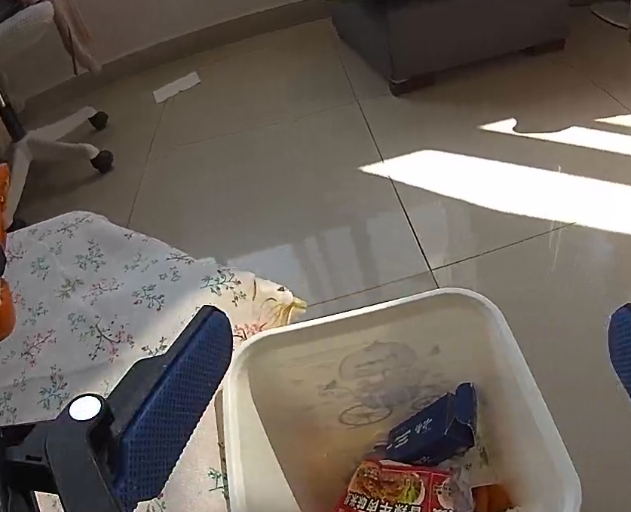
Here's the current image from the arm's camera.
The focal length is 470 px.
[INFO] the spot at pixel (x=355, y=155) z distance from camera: 0.967 m
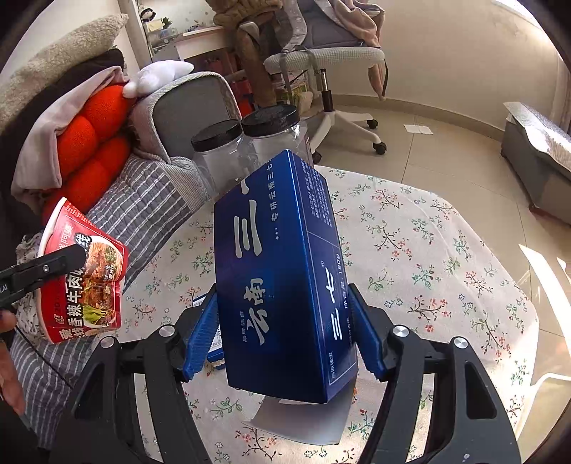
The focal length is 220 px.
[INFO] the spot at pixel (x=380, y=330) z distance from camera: 0.072 m
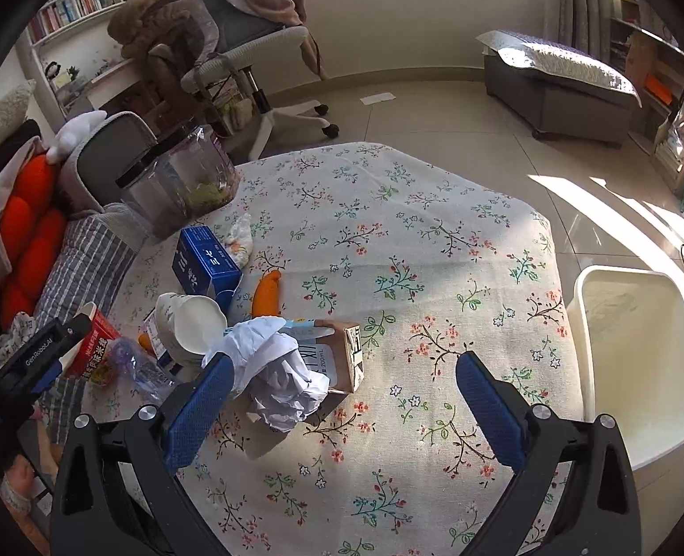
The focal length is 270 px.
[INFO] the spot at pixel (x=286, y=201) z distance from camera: 0.382 m
